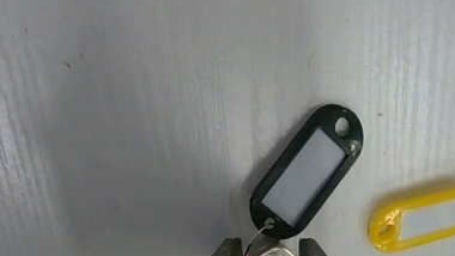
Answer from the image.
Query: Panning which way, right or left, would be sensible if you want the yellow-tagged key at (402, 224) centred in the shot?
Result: Right
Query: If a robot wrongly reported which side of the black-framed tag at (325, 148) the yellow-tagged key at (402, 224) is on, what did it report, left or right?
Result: Left
